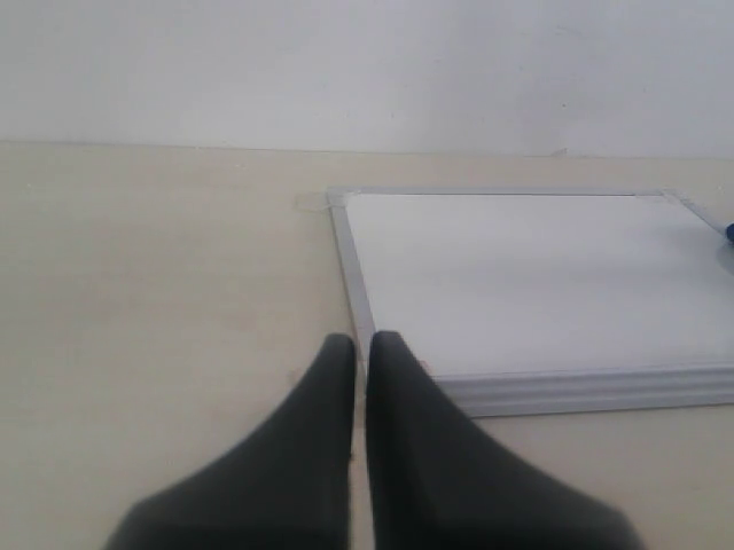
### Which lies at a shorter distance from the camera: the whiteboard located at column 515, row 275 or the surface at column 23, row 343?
surface at column 23, row 343

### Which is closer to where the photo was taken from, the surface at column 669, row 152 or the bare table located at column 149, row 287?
bare table located at column 149, row 287

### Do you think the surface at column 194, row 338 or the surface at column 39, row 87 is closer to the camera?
surface at column 194, row 338

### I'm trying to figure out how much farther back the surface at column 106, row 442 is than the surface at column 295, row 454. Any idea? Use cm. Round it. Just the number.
25

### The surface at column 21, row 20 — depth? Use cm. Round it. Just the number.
57

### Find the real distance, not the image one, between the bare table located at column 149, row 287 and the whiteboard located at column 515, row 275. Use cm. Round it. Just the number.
29

